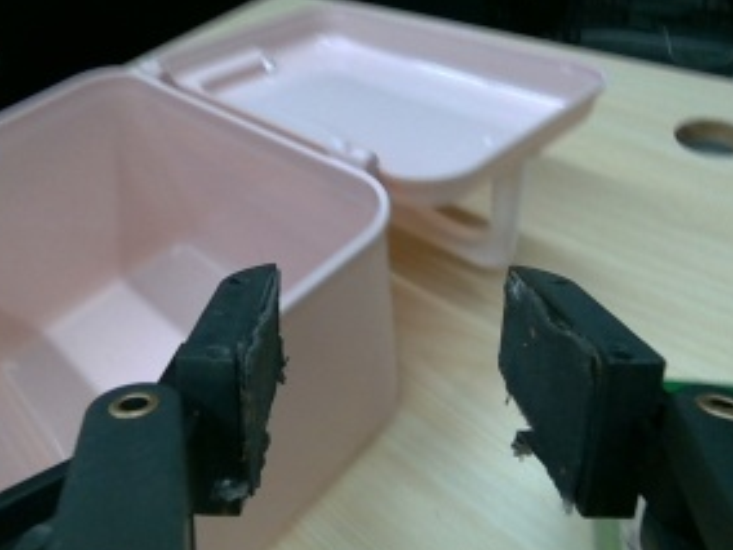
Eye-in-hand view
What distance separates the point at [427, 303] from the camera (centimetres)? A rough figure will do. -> roughly 33 centimetres
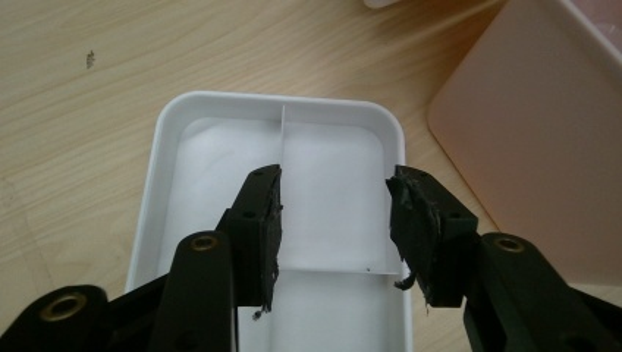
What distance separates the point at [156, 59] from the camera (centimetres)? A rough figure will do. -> roughly 24 centimetres
